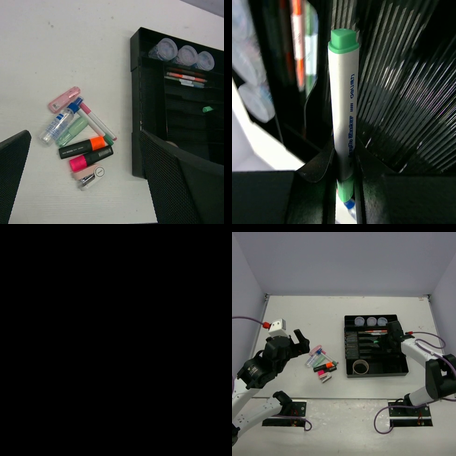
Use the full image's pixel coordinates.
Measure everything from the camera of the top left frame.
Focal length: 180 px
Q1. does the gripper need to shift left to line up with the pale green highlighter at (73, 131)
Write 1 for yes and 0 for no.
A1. 1

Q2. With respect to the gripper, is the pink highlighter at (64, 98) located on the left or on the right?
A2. Left.

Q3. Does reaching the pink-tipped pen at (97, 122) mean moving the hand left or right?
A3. Right.

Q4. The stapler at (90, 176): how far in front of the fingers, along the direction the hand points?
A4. About 3.1 inches.

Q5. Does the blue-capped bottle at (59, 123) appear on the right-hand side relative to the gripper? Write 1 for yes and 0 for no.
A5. 0

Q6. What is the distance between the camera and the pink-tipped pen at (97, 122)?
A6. About 17.1 inches.

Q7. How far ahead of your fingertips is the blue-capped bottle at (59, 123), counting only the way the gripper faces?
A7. About 6.2 inches.

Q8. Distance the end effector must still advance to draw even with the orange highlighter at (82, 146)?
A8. About 5.2 inches.

